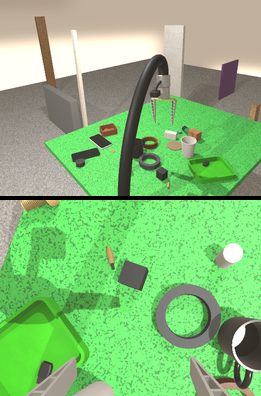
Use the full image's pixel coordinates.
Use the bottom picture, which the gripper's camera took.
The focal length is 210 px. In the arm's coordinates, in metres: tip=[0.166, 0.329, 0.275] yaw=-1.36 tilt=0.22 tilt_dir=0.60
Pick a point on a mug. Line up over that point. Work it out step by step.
Mug: at (252, 346)
Where the gripper would land: (152, 330)
Gap right in the image ~ 0.173 m
Gap up in the image ~ -0.027 m
Image right, in the arm's axes = (cos(yaw), sin(yaw)) = (cos(-1.36), sin(-1.36)) = (0.209, -0.978)
Image up, in the arm's axes = (-sin(yaw), cos(yaw)) = (0.978, 0.209)
Move = gap right * image right + gap up * image up = 0.173 * (0.209, -0.978) + (-0.027) * (0.978, 0.209) = (0.010, -0.175) m
Target = tip + move = (0.166, 0.329) + (0.010, -0.175) = (0.176, 0.154) m
Length of the move = sqrt(0.010**2 + (-0.175)**2) = 0.175 m
Lined up already (within 0.02 m)? 0.175 >= 0.02, so no
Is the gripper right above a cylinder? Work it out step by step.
Cylinder: at (229, 256)
Where the gripper would land: (152, 330)
Gap right in the image ~ 0.122 m
Gap up in the image ~ 0.120 m
Image right, in the arm's axes = (cos(yaw), sin(yaw)) = (cos(-1.36), sin(-1.36)) = (0.209, -0.978)
Image up, in the arm's axes = (-sin(yaw), cos(yaw)) = (0.978, 0.209)
Move = gap right * image right + gap up * image up = 0.122 * (0.209, -0.978) + 0.120 * (0.978, 0.209) = (0.143, -0.094) m
Target = tip + move = (0.166, 0.329) + (0.143, -0.094) = (0.309, 0.235) m
Length of the move = sqrt(0.143**2 + (-0.094)**2) = 0.171 m
Lined up (within 0.02 m)? 0.171 >= 0.02, so no
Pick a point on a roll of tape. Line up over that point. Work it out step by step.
Roll of tape: at (209, 326)
Where the gripper would land: (152, 330)
Gap right in the image ~ 0.096 m
Gap up in the image ~ 0.010 m
Image right, in the arm's axes = (cos(yaw), sin(yaw)) = (cos(-1.36), sin(-1.36)) = (0.209, -0.978)
Image up, in the arm's axes = (-sin(yaw), cos(yaw)) = (0.978, 0.209)
Move = gap right * image right + gap up * image up = 0.096 * (0.209, -0.978) + 0.010 * (0.978, 0.209) = (0.030, -0.092) m
Target = tip + move = (0.166, 0.329) + (0.030, -0.092) = (0.196, 0.237) m
Length of the move = sqrt(0.030**2 + (-0.092)**2) = 0.097 m
Lined up already (within 0.02 m)? 0.097 >= 0.02, so no
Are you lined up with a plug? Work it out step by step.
Plug: at (111, 257)
Where the gripper would land: (152, 330)
Gap right in the image ~ -0.073 m
Gap up in the image ~ 0.132 m
Image right, in the arm's axes = (cos(yaw), sin(yaw)) = (cos(-1.36), sin(-1.36)) = (0.209, -0.978)
Image up, in the arm's axes = (-sin(yaw), cos(yaw)) = (0.978, 0.209)
Move = gap right * image right + gap up * image up = -0.073 * (0.209, -0.978) + 0.132 * (0.978, 0.209) = (0.114, 0.099) m
Target = tip + move = (0.166, 0.329) + (0.114, 0.099) = (0.280, 0.428) m
Length of the move = sqrt(0.114**2 + 0.099**2) = 0.151 m
Lined up (within 0.02 m)? 0.151 >= 0.02, so no
